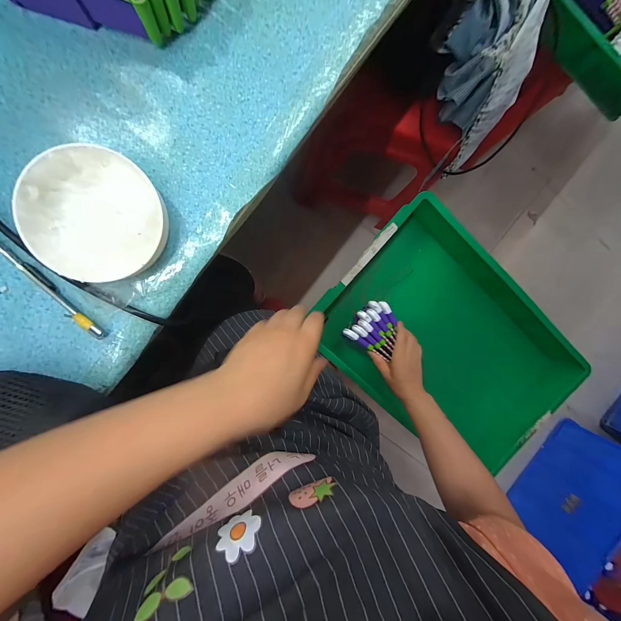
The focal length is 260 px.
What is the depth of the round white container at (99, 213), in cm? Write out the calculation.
Edge pixels: (11, 211), (167, 212)
True span ≈ 13.3 cm
Apparent span = sqrt((167 - 11)^2 + (212 - 211)^2) = 156 px
Depth = focal length * true span / apparent span = 260 * 13.3 / 156 = 22.2 cm
